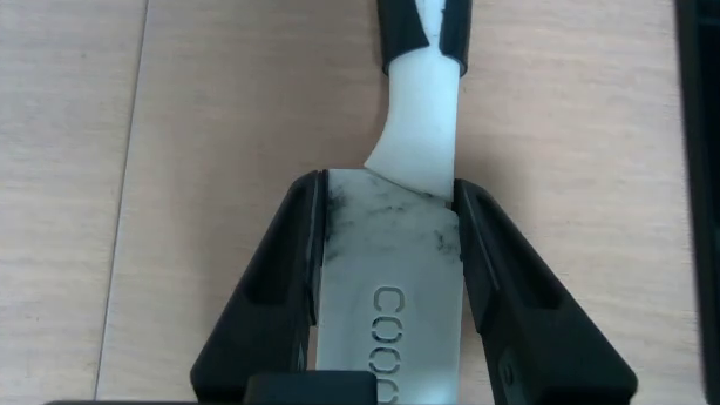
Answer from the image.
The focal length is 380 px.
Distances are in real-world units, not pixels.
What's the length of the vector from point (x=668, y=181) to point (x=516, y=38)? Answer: 0.083 m
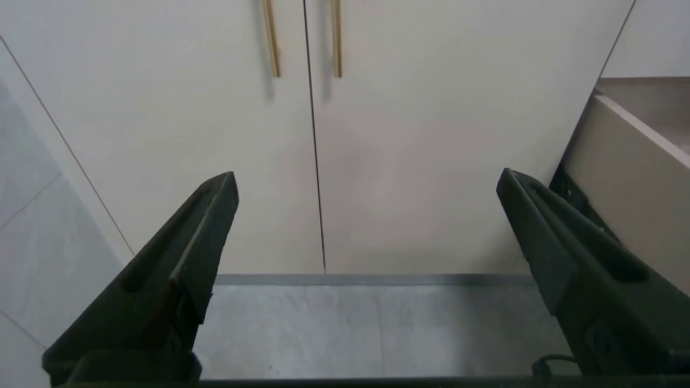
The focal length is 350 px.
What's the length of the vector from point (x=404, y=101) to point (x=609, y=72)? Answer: 0.294 m
